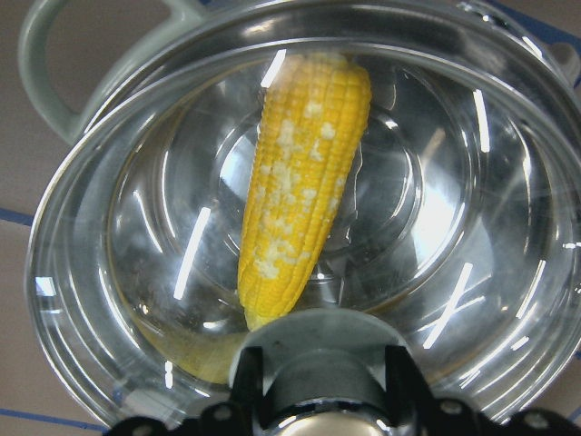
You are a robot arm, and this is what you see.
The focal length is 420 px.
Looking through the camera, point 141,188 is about 23.6 cm away.
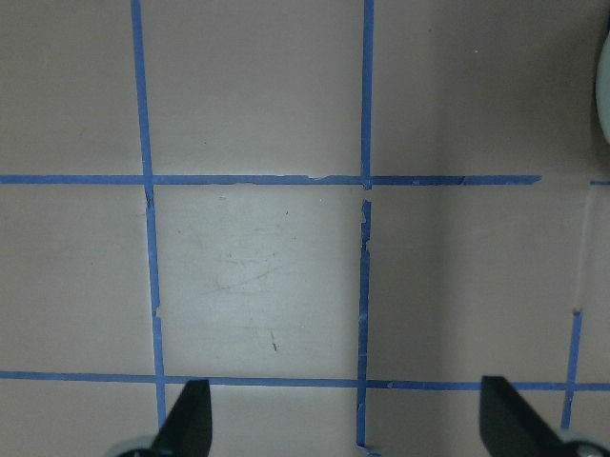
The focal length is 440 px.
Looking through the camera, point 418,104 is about 45.3 cm away.
